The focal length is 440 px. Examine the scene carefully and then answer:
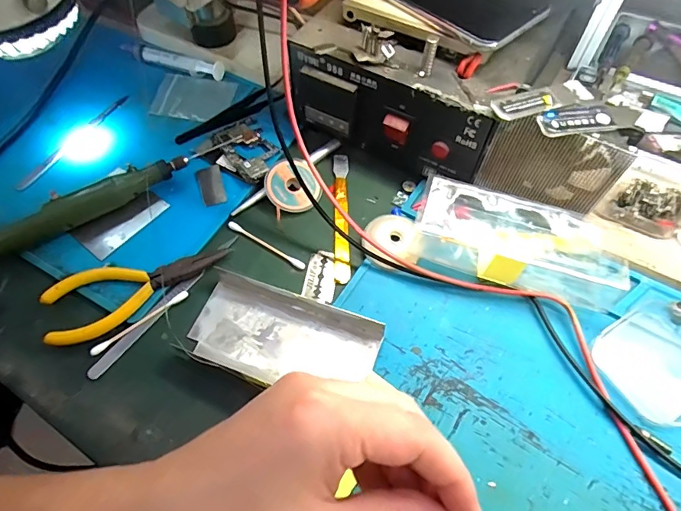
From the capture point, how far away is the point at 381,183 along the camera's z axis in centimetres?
36.4

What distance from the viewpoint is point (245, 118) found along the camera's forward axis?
390 millimetres

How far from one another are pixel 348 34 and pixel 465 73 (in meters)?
0.09

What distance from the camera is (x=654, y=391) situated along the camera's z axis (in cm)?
27.4

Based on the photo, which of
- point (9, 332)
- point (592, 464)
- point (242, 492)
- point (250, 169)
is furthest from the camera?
point (250, 169)

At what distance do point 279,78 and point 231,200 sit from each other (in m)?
0.13

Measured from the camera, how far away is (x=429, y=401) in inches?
10.62

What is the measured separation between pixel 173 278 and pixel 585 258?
27.2 cm

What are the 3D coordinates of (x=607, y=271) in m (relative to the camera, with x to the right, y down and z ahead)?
(0.164, 0.010, 0.278)

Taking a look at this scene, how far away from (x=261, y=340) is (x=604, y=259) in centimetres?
22.6

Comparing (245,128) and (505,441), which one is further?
(245,128)

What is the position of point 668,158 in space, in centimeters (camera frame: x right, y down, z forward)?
(27.1, -8.0, 37.4)

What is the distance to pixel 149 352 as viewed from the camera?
283mm

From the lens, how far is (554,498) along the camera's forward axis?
24.4 centimetres

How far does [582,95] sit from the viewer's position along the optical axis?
28.7cm

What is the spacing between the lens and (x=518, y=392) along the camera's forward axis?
0.896ft

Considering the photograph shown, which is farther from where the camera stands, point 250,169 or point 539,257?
point 250,169

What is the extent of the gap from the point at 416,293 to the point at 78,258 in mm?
247

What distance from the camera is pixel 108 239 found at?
0.33 meters

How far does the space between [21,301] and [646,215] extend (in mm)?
457

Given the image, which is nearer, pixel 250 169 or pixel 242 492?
pixel 242 492

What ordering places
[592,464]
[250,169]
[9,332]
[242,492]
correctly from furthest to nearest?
[250,169] > [9,332] > [592,464] > [242,492]

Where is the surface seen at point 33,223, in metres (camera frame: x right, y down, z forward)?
(-0.226, -0.023, 0.311)
